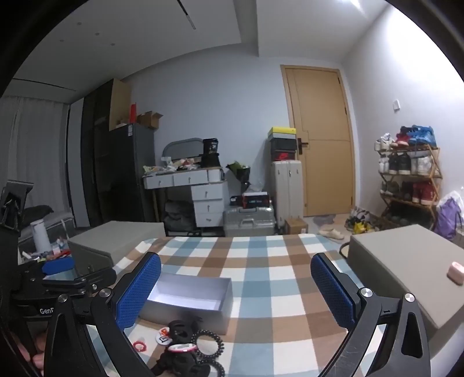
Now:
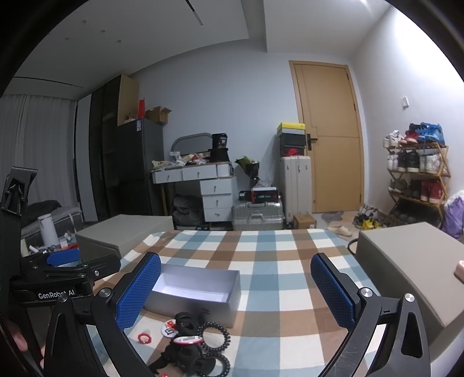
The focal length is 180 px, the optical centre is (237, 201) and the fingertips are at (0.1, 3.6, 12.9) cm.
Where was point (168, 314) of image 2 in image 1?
[162, 322]
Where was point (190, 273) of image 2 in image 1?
[183, 281]
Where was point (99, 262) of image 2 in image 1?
[96, 275]
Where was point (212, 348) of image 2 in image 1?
[206, 355]
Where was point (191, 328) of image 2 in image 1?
[185, 335]
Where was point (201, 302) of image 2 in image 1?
[194, 310]
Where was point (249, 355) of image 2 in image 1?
[244, 361]
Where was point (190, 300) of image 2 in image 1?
[183, 308]
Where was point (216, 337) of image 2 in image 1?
[210, 344]
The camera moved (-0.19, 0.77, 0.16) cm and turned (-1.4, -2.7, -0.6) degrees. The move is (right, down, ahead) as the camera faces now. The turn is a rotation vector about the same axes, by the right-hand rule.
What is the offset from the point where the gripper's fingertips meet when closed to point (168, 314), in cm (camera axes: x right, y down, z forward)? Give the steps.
Match in image 1: (162, 322)
Lens distortion: too large to triangulate
Depth by eye: about 26.6 cm
Right of the camera: about -12.7 cm
Down from the camera: about 20.8 cm
Offset = (right, down, depth) - fingertips = (-12.7, 20.8, 26.6) - (0.1, 3.6, 12.9) = (-12.8, 17.2, 13.7) cm
Would closing now pinch that exact spot? no
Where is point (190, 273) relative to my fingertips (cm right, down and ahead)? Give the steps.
Match in image 1: (183, 281)
Lens distortion: too large to triangulate
Depth by eye: about 34.6 cm
Right of the camera: about -9.7 cm
Down from the camera: about 15.1 cm
Offset = (right, down, depth) - fingertips = (-9.7, 15.1, 34.6) - (0.1, 3.6, 12.9) = (-9.8, 11.5, 21.7) cm
Would closing now pinch that exact spot? no
